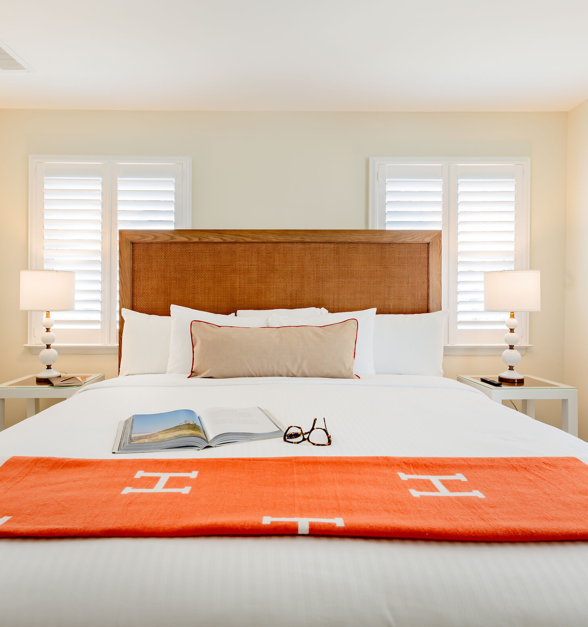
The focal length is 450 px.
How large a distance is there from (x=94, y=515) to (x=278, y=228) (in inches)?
98.5

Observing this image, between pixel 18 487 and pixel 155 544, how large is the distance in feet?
1.36

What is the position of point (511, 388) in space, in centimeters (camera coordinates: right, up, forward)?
(126, -44, 261)

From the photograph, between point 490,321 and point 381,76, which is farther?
point 490,321

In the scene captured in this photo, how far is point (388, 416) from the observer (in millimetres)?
1604

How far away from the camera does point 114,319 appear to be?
310 centimetres

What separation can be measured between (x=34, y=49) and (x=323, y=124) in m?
1.75

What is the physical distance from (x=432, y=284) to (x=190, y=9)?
2072mm

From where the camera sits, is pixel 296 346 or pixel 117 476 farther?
pixel 296 346

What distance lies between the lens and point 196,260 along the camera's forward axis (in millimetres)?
2961

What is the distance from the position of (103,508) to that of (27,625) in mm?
212

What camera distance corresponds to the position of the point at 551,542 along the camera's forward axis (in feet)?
2.58

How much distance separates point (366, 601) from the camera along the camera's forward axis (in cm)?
69

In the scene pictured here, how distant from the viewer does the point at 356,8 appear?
6.68 ft

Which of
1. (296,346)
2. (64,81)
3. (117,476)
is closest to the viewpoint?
(117,476)

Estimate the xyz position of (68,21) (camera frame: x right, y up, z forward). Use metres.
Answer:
(-1.07, 1.39, 2.13)

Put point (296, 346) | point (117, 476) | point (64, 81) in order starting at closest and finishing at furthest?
point (117, 476) → point (296, 346) → point (64, 81)

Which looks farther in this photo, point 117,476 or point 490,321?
point 490,321

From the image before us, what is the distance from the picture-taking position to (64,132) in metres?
3.09

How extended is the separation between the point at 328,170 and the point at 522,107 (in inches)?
54.8

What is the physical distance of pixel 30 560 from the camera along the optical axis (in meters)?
0.74

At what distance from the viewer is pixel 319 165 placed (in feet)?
10.3

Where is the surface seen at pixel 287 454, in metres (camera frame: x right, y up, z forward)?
(-0.02, -0.38, 1.21)
